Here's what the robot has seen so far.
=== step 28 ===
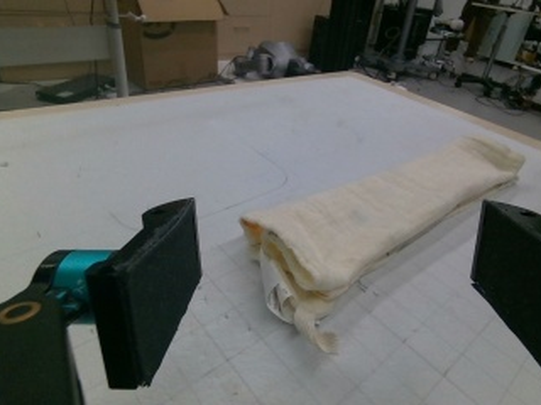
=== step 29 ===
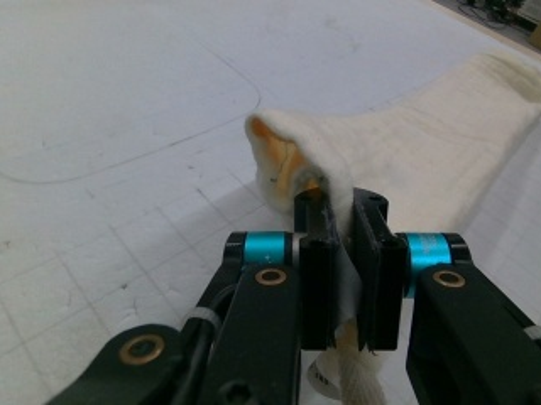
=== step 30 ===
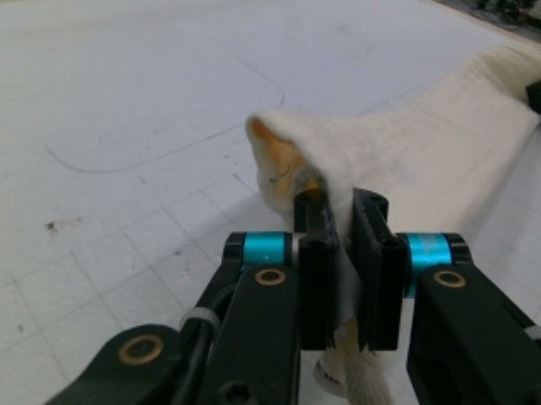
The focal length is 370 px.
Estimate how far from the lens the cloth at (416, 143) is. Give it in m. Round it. 0.2 m
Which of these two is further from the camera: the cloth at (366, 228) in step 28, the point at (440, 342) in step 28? The cloth at (366, 228) in step 28
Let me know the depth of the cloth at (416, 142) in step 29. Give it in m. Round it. 0.2 m
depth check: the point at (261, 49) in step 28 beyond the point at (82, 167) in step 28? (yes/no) Yes
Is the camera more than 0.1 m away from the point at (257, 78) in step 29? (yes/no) Yes
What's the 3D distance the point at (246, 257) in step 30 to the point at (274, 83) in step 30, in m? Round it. 0.2 m
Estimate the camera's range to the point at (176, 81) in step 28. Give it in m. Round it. 2.4 m
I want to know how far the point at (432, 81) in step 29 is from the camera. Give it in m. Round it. 0.3 m
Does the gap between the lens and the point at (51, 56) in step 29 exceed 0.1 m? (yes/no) Yes
